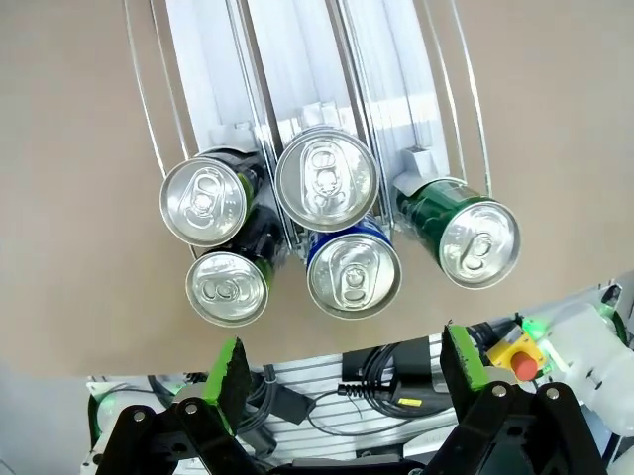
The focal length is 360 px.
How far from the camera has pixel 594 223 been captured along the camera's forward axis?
0.33m

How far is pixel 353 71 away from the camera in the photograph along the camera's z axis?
279 millimetres

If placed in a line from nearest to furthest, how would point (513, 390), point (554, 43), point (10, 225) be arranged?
point (513, 390) → point (554, 43) → point (10, 225)

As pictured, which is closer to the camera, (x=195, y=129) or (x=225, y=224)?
(x=225, y=224)

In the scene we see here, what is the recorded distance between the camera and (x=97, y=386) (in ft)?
1.92

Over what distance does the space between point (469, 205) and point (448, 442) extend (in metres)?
0.13

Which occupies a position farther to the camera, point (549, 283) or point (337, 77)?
point (549, 283)

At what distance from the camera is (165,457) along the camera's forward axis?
0.09 meters

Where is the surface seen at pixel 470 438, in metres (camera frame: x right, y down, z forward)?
(0.038, 0.049, 0.075)

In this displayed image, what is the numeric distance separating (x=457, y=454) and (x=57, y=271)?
0.44m

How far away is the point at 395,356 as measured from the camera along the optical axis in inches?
21.14

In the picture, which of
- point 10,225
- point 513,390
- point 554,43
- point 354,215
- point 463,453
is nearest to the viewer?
point 463,453

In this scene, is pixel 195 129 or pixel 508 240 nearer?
pixel 508 240

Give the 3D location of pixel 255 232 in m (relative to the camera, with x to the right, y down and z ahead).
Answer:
(-0.043, -0.007, 0.249)

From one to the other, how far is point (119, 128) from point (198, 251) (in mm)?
146

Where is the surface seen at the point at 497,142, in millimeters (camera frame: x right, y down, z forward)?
(172, -94, 303)

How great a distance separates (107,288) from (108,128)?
17.5 cm

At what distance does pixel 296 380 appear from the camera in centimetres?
57.5

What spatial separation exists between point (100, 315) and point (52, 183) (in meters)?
0.16

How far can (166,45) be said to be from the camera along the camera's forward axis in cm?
27.2

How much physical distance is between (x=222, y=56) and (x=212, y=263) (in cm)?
18.5

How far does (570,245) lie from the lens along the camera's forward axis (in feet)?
1.11

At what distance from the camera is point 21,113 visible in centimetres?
28.5
